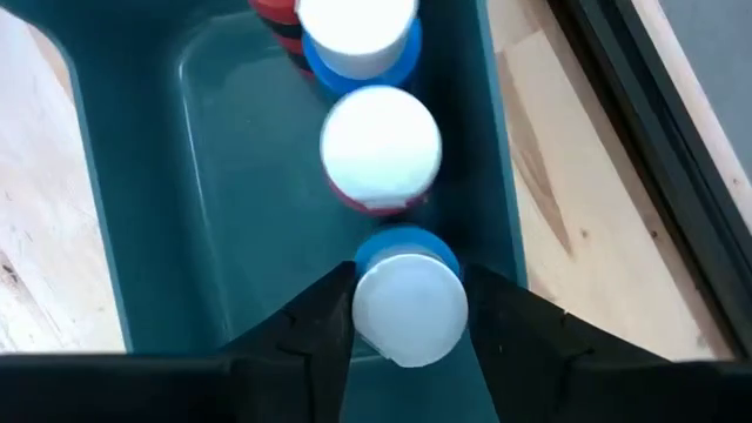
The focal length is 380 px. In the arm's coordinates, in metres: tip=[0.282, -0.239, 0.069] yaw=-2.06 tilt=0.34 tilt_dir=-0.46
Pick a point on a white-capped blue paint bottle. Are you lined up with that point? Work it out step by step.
White-capped blue paint bottle: pixel (409, 299)
Spot straight below the gripper: (413, 278)
Gap right in the picture ≈ -0.003 m
Gap up in the picture ≈ -0.001 m
Picture right, in the arm's axes = (cos(yaw), sin(yaw)) = (cos(-2.06), sin(-2.06)) = (-0.470, -0.883)
Picture up, in the arm's axes = (-sin(yaw), cos(yaw)) = (0.883, -0.470)
Move = gap right * picture right + gap up * picture up = -0.003 * (-0.470, -0.883) + (-0.001) * (0.883, -0.470) = (0.001, 0.003) m
New position = tip + move = (0.282, -0.239) + (0.001, 0.003) = (0.283, -0.236) m
Length of the move = sqrt(0.001^2 + 0.003^2) = 0.003 m
Lined up (within 0.02 m)? 0.003 < 0.02, so yes
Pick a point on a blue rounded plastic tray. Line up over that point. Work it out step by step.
Blue rounded plastic tray: pixel (154, 176)
Spot straight below the gripper: (413, 278)
Gap right in the picture ≈ -0.110 m
Gap up in the picture ≈ 0.033 m
Picture right, in the arm's axes = (cos(yaw), sin(yaw)) = (cos(-2.06), sin(-2.06)) = (-0.470, -0.883)
Picture up, in the arm's axes = (-sin(yaw), cos(yaw)) = (0.883, -0.470)
Move = gap right * picture right + gap up * picture up = -0.110 * (-0.470, -0.883) + 0.033 * (0.883, -0.470) = (0.081, 0.082) m
New position = tip + move = (0.282, -0.239) + (0.081, 0.082) = (0.363, -0.157) m
Length of the move = sqrt(0.081^2 + 0.082^2) = 0.115 m
Lined up before moving (within 0.02 m)? 0.115 >= 0.02, so no
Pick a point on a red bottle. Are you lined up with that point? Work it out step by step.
Red bottle: pixel (382, 148)
Spot straight below the gripper: (413, 278)
Gap right in the picture ≈ -0.009 m
Gap up in the picture ≈ 0.034 m
Picture right, in the arm's axes = (cos(yaw), sin(yaw)) = (cos(-2.06), sin(-2.06)) = (-0.470, -0.883)
Picture up, in the arm's axes = (-sin(yaw), cos(yaw)) = (0.883, -0.470)
Move = gap right * picture right + gap up * picture up = -0.009 * (-0.470, -0.883) + 0.034 * (0.883, -0.470) = (0.034, -0.008) m
New position = tip + move = (0.282, -0.239) + (0.034, -0.008) = (0.316, -0.247) m
Length of the move = sqrt(0.034^2 + (-0.008)^2) = 0.035 m
Lined up (within 0.02 m)? 0.035 >= 0.02, so no
